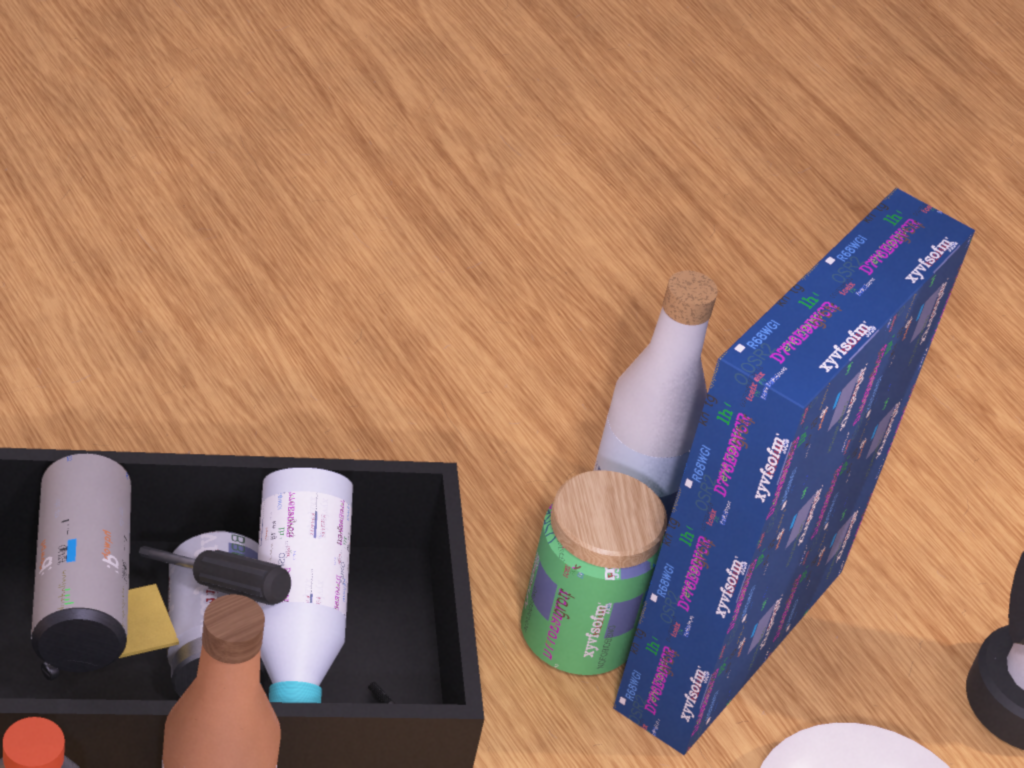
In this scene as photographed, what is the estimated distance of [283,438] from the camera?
4.910 ft

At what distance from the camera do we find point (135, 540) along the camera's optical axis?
4.622 feet

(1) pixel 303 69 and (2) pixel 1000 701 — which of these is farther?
(1) pixel 303 69

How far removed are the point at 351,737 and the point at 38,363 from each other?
0.404 metres

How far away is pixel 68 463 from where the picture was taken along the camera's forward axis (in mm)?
1318

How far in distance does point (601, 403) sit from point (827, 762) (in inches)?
12.98

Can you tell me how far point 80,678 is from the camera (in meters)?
1.326

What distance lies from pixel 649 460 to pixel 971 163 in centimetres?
59.7

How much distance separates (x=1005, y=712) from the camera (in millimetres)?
1385

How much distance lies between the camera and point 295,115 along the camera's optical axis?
5.737 ft

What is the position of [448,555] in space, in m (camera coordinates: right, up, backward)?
(-0.039, -0.105, -1.354)

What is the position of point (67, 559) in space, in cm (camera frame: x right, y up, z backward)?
(-25.3, -10.0, -125.9)

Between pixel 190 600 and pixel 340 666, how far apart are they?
0.109 meters

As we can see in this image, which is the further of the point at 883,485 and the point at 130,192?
the point at 130,192

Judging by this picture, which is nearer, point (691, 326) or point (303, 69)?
point (691, 326)

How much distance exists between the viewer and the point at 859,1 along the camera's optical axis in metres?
1.989

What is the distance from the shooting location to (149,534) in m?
1.406
